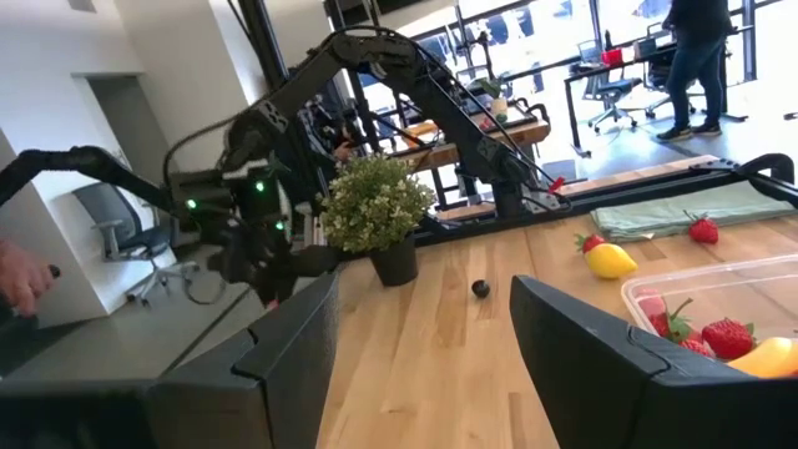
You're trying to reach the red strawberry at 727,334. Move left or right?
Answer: Right.
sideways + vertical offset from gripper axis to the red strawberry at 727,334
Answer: Move the gripper 269 mm to the right and 153 mm down.
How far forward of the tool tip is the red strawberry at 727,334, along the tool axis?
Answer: 190 mm more.
